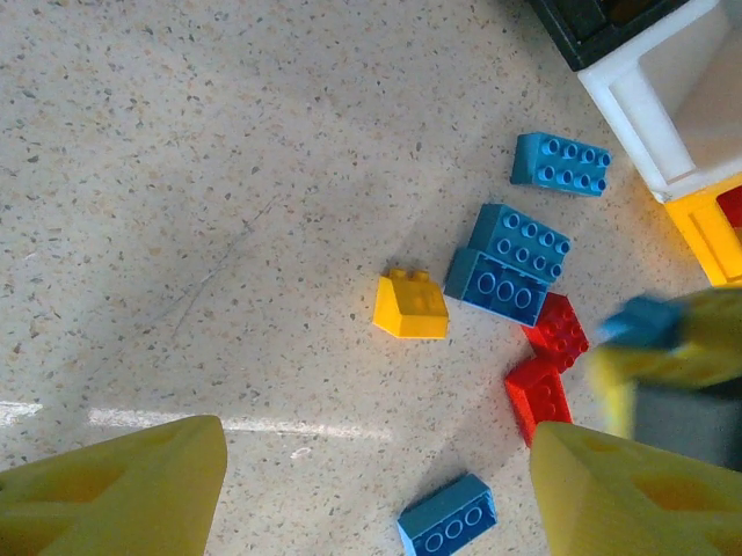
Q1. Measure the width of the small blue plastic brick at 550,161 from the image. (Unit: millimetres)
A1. 32 mm

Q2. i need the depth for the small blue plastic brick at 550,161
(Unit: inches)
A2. 11 in

